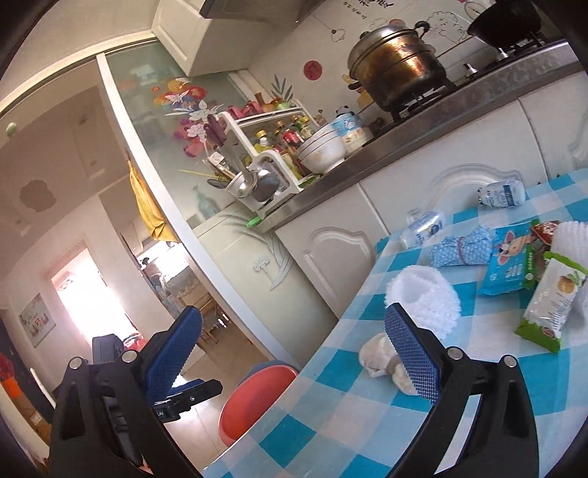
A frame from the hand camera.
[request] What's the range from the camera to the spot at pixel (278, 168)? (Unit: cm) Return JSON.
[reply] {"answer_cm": 64.0}
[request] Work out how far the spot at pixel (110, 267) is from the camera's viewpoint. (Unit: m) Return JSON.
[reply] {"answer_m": 1.909}
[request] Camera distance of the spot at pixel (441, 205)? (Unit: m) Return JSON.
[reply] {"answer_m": 0.390}
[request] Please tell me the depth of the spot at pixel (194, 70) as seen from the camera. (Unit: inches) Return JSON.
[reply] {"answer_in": 30.4}
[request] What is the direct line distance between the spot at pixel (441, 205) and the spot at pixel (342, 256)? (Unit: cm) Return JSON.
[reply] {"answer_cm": 34.0}
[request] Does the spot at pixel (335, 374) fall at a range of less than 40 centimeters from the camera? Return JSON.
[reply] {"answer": true}
